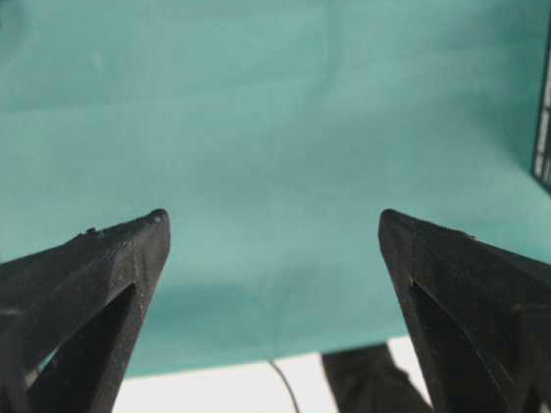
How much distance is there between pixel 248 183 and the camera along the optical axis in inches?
16.89

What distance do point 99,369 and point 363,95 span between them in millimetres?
309

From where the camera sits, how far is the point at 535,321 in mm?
92

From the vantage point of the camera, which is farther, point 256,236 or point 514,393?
point 256,236

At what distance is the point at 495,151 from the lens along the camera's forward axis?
442 millimetres

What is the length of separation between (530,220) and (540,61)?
0.124 m

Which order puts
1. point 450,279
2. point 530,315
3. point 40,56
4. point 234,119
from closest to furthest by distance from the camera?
point 530,315
point 450,279
point 40,56
point 234,119

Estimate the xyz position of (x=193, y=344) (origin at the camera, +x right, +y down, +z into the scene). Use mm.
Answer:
(-63, 108, 494)

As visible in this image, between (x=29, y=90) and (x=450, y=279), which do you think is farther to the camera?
(x=29, y=90)

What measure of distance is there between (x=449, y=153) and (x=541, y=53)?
0.086 metres

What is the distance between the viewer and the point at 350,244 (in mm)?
466

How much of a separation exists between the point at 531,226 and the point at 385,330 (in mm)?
138

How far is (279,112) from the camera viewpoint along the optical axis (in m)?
0.405

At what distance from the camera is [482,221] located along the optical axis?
470 mm

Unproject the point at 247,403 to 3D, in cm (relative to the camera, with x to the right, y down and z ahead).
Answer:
(-2.3, 16.5, 53.2)

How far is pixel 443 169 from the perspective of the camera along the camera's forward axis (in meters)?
0.443

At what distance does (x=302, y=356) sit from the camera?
512mm

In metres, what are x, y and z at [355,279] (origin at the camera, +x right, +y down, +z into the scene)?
(0.061, 0.055, 0.482)

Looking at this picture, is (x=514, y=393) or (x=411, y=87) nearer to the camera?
(x=514, y=393)

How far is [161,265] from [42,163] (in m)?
0.260

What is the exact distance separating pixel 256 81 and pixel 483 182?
0.183m

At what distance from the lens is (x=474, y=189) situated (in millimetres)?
455

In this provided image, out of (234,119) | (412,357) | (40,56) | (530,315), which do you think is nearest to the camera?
(530,315)
